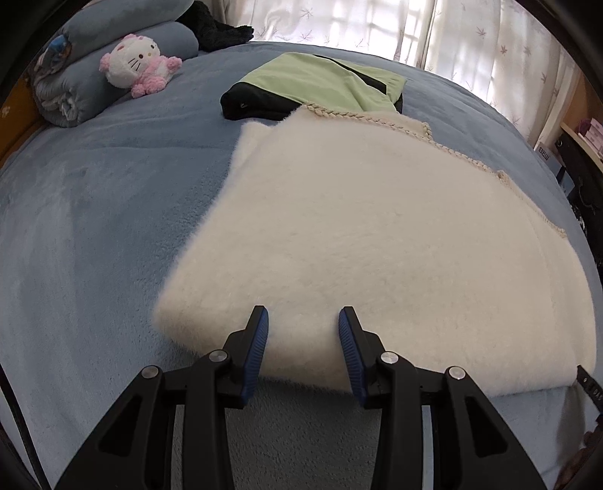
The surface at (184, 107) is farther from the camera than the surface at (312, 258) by 17.5 cm.
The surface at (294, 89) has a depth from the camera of 28.3 cm.
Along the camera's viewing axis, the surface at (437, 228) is 15.2 cm out.
